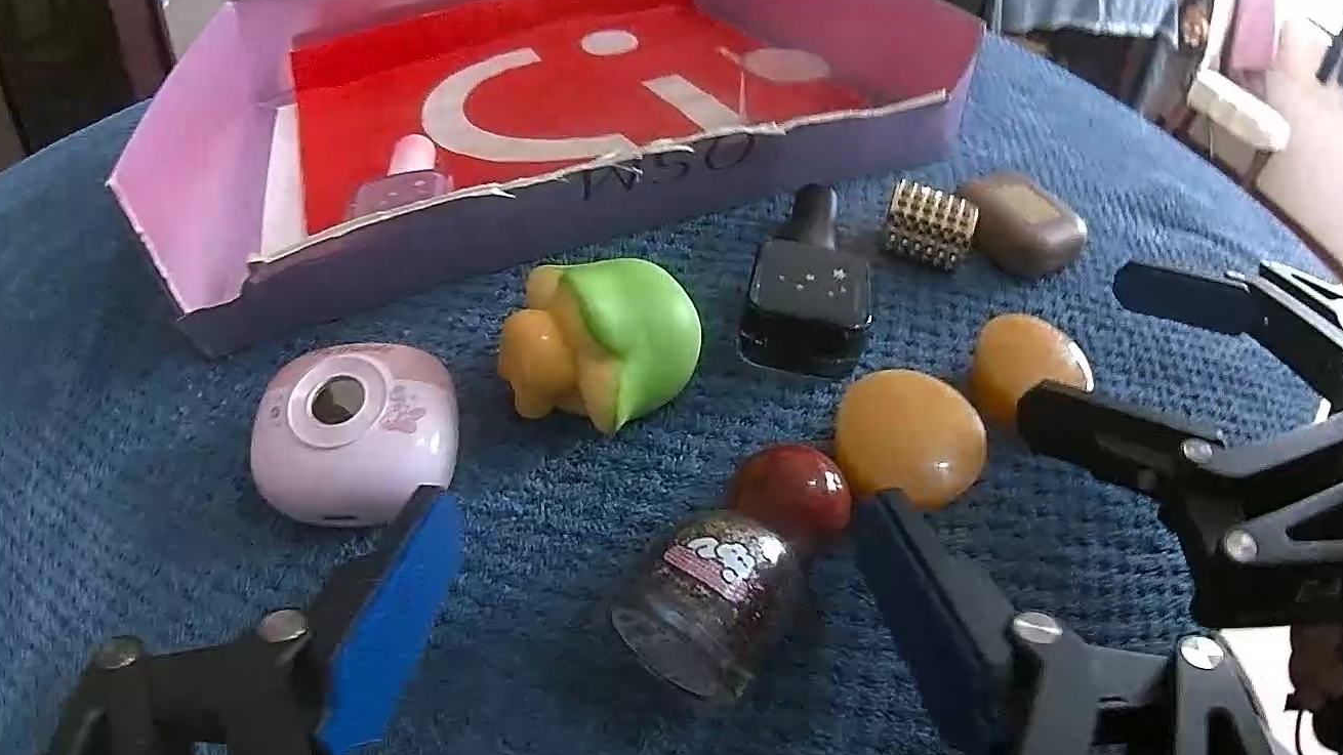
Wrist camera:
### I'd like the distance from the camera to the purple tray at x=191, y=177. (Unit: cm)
Estimated at 17.6 cm.

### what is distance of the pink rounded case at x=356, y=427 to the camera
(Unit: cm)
Around 12.3 cm.

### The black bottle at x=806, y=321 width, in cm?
roughly 3.3 cm

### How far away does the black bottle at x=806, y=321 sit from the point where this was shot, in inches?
6.2 in.

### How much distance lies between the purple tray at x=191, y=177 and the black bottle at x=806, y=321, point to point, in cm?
The distance is about 21.1 cm.

